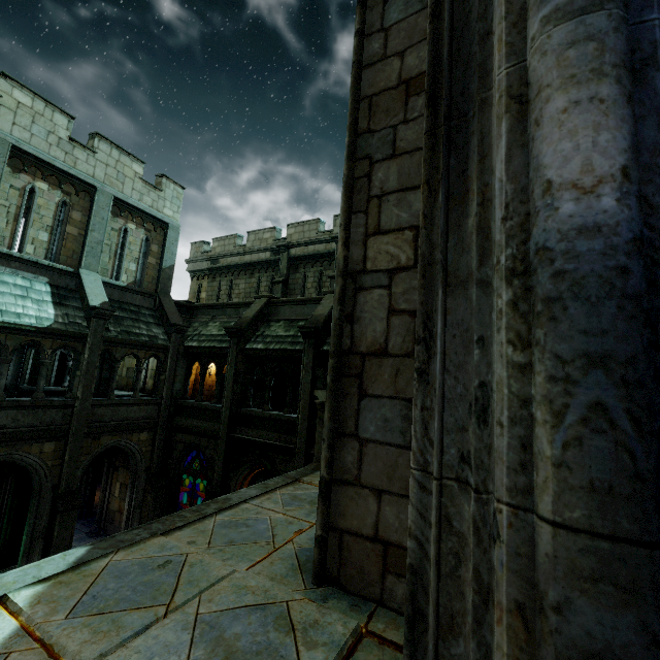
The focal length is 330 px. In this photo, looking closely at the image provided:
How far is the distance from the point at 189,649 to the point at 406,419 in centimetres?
174

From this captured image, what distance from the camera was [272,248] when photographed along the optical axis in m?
19.0

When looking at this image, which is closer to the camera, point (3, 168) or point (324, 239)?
point (3, 168)

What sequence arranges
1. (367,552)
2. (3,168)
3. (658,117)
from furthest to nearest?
(3,168), (367,552), (658,117)

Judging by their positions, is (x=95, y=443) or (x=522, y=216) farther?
(x=95, y=443)

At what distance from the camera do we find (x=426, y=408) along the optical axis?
851 mm

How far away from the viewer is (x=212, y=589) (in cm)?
219

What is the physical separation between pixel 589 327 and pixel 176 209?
18.4 metres

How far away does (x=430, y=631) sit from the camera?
732 mm

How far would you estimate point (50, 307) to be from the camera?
11016 millimetres

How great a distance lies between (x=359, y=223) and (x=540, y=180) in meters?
2.24

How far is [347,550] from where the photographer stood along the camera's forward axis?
2.37 meters

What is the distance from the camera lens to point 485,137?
2.64 ft

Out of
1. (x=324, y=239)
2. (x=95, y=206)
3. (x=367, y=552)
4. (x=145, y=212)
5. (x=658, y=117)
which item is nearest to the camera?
(x=658, y=117)

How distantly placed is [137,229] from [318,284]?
8.65m

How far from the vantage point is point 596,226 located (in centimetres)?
57

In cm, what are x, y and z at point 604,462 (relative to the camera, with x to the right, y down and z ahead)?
(42, 20, 51)

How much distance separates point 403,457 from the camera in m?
2.29

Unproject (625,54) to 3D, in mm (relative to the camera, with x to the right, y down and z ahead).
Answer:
(548, -511, 612)

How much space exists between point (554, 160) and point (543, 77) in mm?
190

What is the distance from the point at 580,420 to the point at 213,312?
16.9 metres

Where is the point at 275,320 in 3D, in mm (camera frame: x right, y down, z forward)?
(-2314, -419, 14102)
